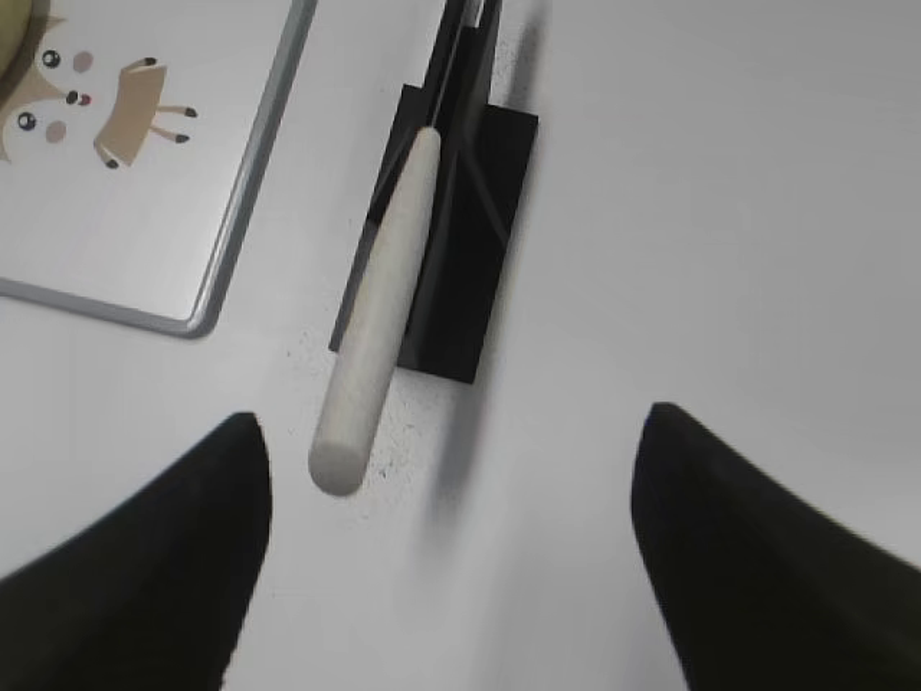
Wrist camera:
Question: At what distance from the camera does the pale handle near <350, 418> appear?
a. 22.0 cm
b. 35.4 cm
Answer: a

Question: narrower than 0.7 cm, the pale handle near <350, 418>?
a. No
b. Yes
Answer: a

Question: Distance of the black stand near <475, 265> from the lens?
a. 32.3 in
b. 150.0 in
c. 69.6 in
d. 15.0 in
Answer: d

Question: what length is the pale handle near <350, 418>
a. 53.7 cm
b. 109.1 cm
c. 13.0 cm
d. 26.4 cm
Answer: c

